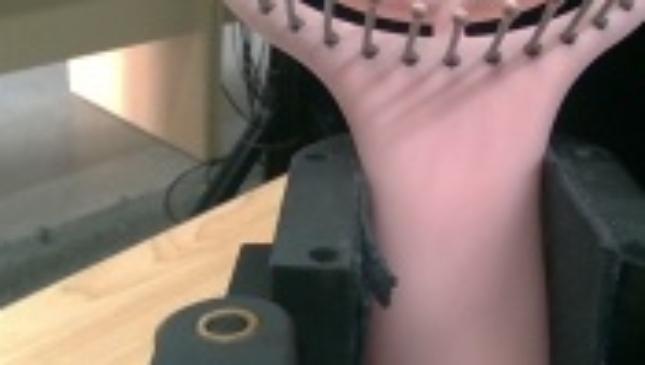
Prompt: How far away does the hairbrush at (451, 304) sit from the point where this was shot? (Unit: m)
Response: 0.093 metres.

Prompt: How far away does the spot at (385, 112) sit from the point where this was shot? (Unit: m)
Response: 0.091 metres.

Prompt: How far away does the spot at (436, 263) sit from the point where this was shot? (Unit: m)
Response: 0.092 metres.

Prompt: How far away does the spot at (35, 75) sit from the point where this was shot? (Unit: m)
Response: 2.334 metres.

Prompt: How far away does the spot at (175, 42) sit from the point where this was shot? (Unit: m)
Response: 1.833 metres.

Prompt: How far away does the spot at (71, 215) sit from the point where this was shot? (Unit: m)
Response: 1.722 metres.

